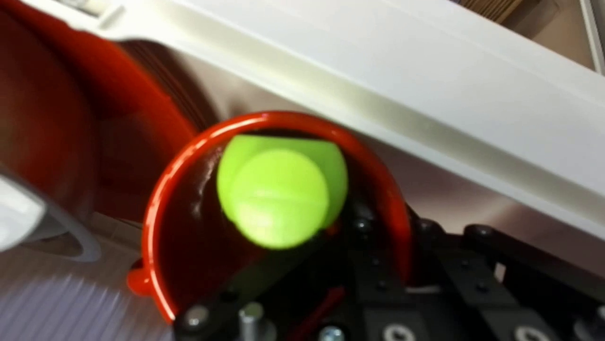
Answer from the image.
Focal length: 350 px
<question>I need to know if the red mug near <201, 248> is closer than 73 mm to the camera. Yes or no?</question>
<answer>No</answer>
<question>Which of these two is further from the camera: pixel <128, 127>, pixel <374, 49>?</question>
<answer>Pixel <128, 127></answer>
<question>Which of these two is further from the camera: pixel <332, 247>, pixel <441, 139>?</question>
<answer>Pixel <332, 247></answer>
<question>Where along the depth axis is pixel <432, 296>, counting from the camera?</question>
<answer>~95 mm</answer>
